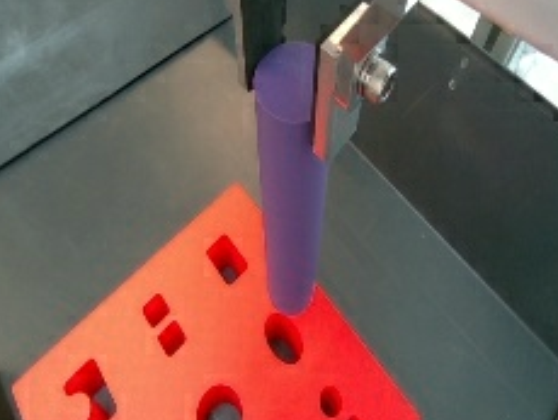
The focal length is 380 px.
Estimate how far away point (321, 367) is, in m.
0.311
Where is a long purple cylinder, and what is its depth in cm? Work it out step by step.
Position in the image: (292, 180)
Opposite edges: (260, 179), (325, 175)
Size in the image = sqrt((325 - 260)^2 + (179 - 175)^2) = 65 px
Actual size: about 3.1 cm
Depth = focal length * actual size / size in the image = 380 * 3.1 / 65 = 18.1 cm
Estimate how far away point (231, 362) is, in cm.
31.0
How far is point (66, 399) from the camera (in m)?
0.292
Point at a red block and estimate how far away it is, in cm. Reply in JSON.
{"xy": [124, 401], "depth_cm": 29.3}
